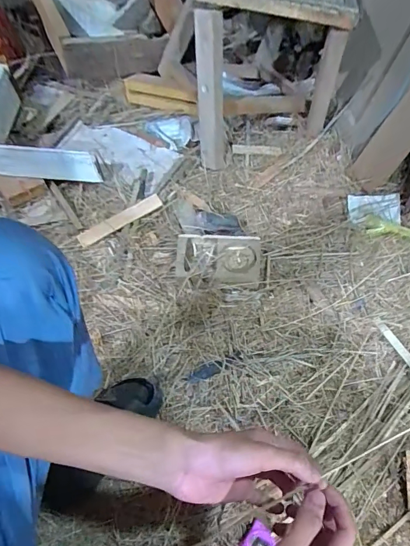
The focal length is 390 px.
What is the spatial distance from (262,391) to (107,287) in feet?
1.466

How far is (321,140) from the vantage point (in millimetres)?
1224

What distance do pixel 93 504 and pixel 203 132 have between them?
976 mm

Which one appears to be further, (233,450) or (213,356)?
(213,356)

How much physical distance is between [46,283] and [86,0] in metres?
1.305

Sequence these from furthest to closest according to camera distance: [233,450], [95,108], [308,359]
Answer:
[95,108] → [308,359] → [233,450]

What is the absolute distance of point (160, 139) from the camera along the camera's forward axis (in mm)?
1203

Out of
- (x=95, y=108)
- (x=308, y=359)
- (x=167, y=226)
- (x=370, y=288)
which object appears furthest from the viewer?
(x=95, y=108)

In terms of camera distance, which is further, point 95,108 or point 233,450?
point 95,108

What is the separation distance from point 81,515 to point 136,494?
0.108m

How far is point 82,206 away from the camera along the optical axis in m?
1.140

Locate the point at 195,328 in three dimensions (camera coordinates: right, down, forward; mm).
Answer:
(-14, 134, 840)

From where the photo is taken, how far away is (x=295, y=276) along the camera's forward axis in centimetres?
91.9

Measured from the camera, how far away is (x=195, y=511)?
59.2 cm

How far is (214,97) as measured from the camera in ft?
3.646

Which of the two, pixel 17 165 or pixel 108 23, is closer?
pixel 17 165

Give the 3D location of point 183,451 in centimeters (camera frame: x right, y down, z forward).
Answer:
(-1.7, 15.0, 30.1)

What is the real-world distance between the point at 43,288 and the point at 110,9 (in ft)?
4.385

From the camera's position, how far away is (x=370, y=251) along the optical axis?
0.937 m

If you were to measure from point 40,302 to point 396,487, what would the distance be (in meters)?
0.628

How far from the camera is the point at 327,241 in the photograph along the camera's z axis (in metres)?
0.979

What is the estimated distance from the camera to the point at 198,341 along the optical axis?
2.704ft

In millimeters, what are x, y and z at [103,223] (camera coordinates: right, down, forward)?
(-235, -91, 1060)
